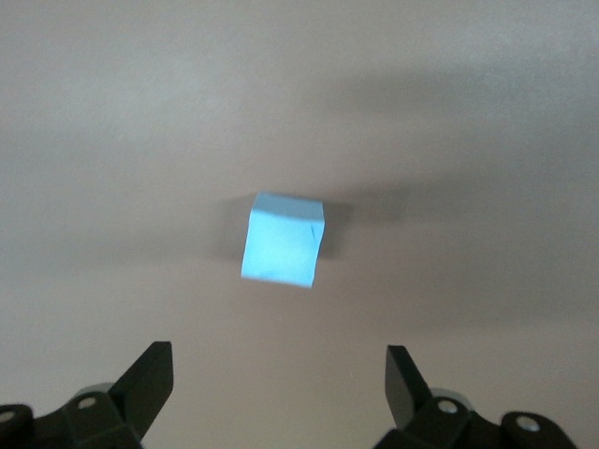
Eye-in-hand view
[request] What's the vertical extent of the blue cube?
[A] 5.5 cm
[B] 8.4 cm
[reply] A
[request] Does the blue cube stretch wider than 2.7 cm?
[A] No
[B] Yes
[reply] B
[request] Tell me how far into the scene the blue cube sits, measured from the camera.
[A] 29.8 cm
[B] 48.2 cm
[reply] A
